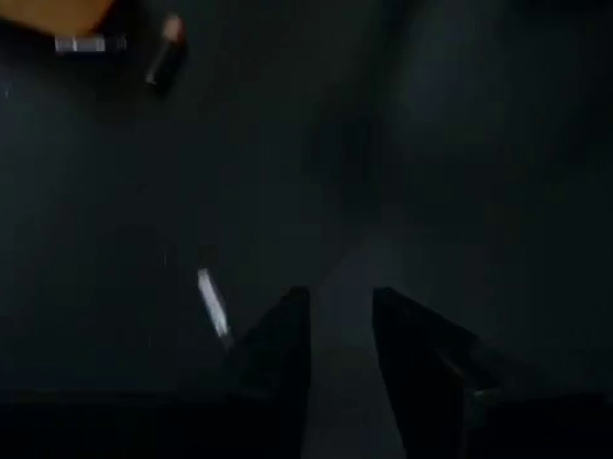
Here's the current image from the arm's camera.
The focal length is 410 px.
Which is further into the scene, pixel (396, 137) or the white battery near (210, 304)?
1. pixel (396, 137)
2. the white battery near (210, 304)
1.
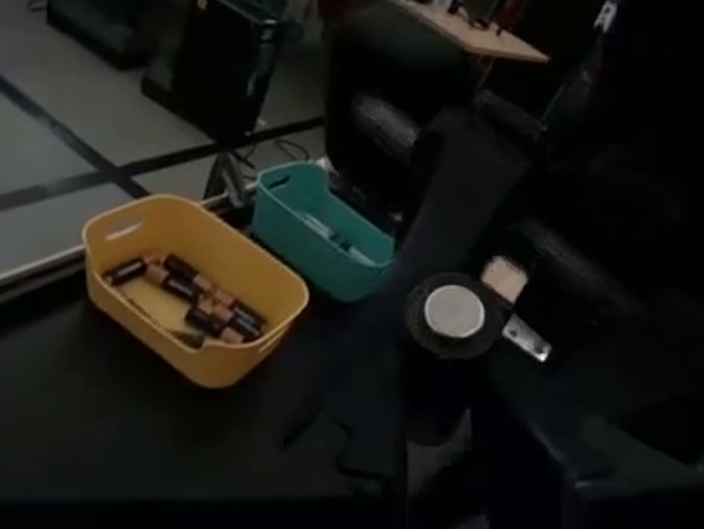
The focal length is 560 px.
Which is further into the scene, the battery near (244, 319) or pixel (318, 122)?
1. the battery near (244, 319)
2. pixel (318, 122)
2.
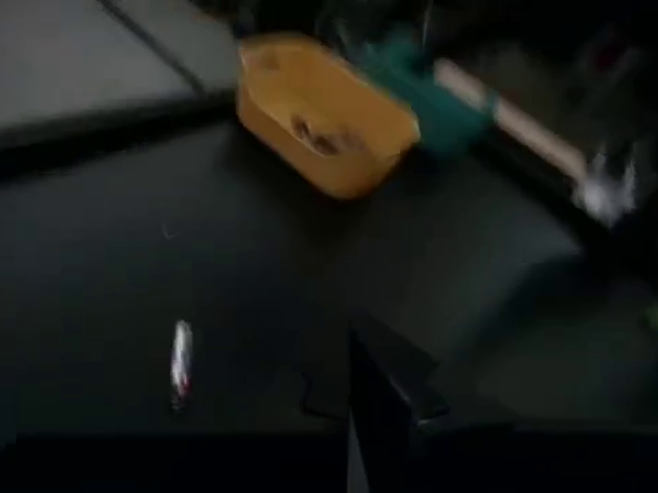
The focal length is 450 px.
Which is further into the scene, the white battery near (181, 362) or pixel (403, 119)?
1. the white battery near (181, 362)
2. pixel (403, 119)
2.
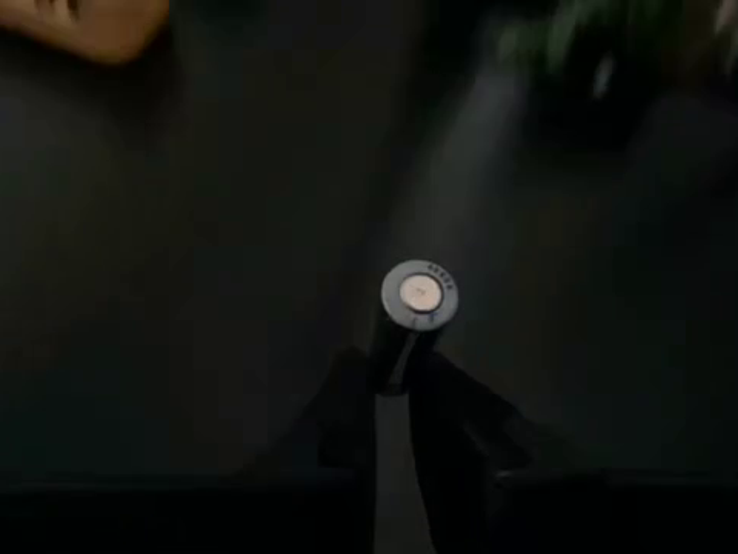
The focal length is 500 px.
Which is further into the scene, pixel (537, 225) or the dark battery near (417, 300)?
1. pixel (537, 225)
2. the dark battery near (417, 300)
1.
